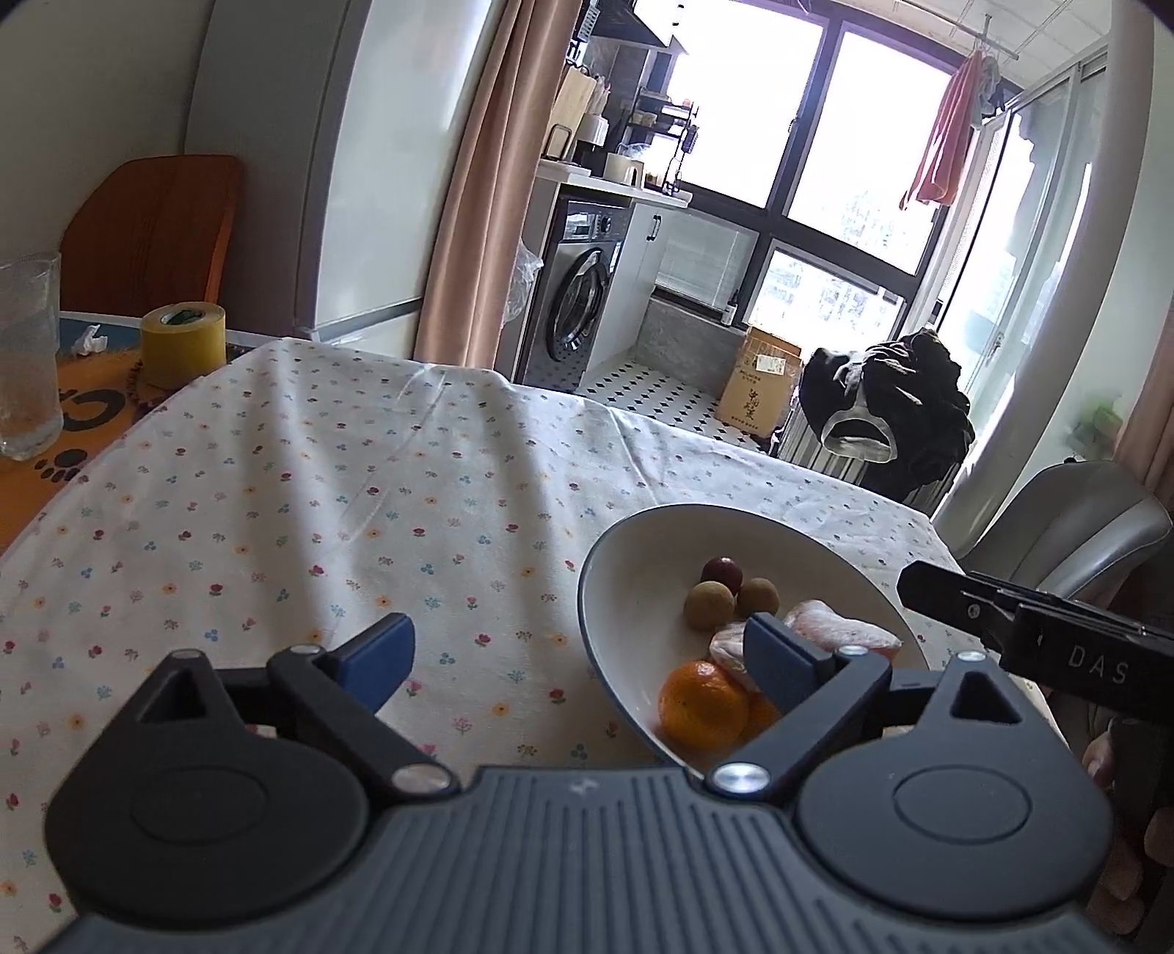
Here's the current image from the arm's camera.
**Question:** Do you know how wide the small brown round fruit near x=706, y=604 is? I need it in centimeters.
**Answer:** 2.8 cm

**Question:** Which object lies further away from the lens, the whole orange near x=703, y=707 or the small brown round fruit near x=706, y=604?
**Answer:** The small brown round fruit

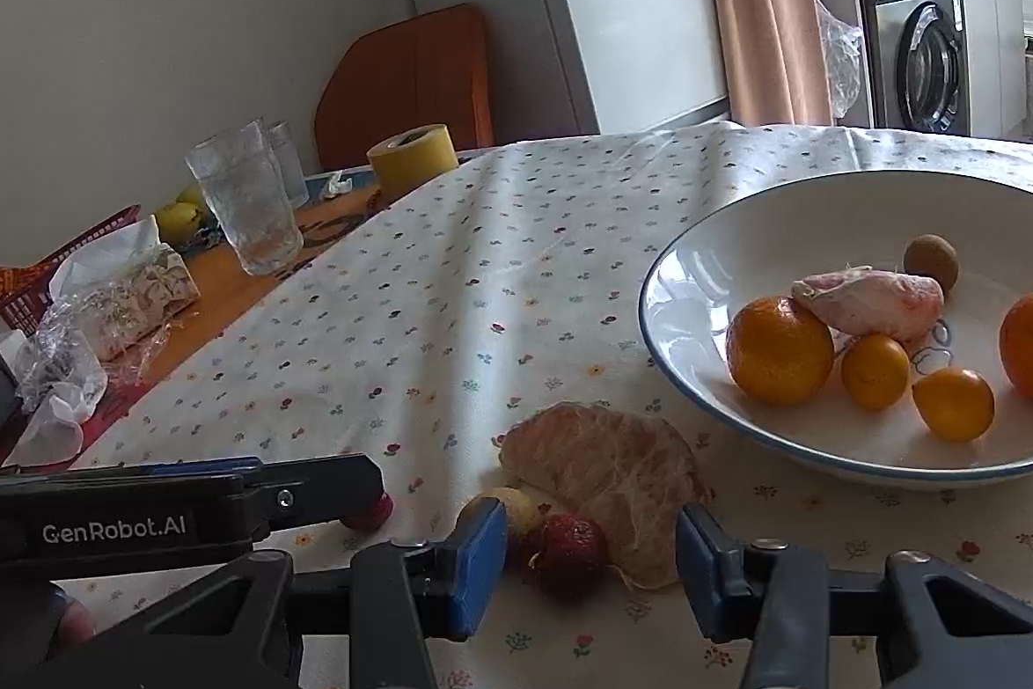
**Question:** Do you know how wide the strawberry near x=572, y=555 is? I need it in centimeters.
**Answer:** 2.0 cm

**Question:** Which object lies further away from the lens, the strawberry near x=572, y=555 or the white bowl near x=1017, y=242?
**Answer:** The white bowl

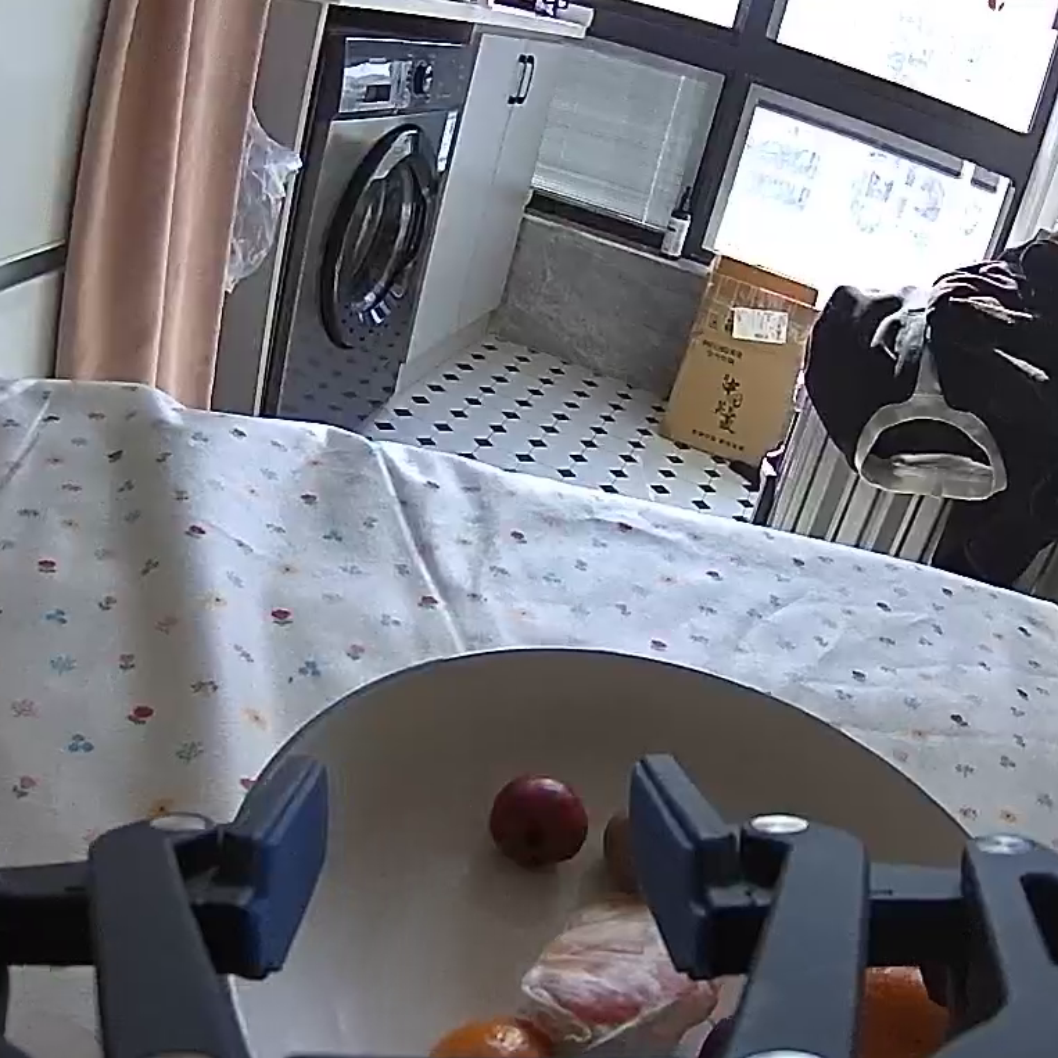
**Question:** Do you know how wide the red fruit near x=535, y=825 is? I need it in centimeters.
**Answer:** 2.7 cm

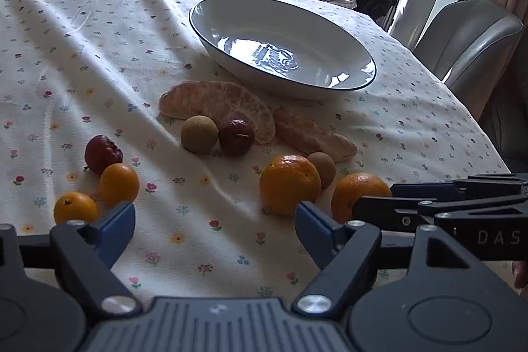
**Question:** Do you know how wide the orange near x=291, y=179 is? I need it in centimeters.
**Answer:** 3.8 cm

